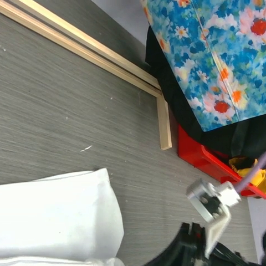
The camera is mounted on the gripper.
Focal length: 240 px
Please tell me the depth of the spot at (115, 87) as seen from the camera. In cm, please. 38.6 cm
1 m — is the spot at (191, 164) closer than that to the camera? Yes
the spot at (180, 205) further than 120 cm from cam No
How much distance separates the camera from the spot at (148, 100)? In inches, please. 17.3 in
